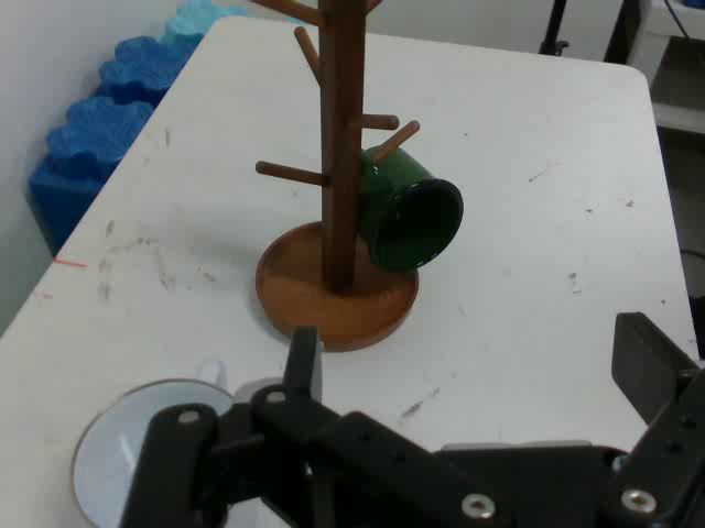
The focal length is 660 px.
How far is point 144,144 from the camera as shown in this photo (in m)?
0.725

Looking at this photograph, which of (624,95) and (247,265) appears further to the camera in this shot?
(624,95)

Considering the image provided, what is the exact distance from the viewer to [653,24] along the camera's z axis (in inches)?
43.29

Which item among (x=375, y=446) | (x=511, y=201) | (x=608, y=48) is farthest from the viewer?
(x=608, y=48)

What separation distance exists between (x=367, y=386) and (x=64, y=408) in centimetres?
22.5

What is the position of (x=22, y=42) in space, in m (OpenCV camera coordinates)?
(-0.364, -0.244, 0.740)

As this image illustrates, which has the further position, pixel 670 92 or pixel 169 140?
pixel 670 92

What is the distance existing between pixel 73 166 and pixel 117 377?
0.337 metres

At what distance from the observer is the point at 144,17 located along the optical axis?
3.209ft

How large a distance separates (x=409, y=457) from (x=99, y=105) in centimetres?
80.8

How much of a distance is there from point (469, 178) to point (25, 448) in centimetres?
47.5

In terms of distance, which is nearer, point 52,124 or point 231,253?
point 231,253

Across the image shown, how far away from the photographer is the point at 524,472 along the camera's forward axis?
111 millimetres

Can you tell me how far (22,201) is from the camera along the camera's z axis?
0.782 meters

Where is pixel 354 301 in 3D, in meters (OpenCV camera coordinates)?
(0.001, 0.033, 0.566)

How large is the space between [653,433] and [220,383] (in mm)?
431

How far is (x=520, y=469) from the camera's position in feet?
0.368

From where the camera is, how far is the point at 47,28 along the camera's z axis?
0.777 meters

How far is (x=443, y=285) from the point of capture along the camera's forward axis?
594 millimetres

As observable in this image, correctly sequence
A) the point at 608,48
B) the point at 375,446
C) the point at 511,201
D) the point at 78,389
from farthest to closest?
the point at 608,48, the point at 511,201, the point at 78,389, the point at 375,446

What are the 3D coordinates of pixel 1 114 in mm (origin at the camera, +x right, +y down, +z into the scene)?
(-381, -161, 729)

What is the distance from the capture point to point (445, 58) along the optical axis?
0.878 metres

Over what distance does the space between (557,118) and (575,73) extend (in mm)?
116
